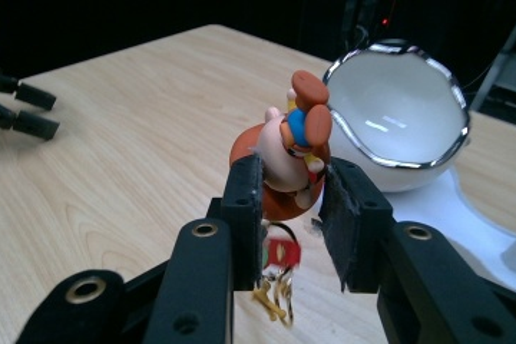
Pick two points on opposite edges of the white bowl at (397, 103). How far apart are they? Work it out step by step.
Real size ≈ 12.2 cm
Edge pixels: (392, 44), (405, 190)
Size in the image = √((405 - 392)² + (190 - 44)²) = 147 px
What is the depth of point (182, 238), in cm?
6.7
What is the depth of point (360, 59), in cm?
27.1
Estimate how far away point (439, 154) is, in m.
0.26
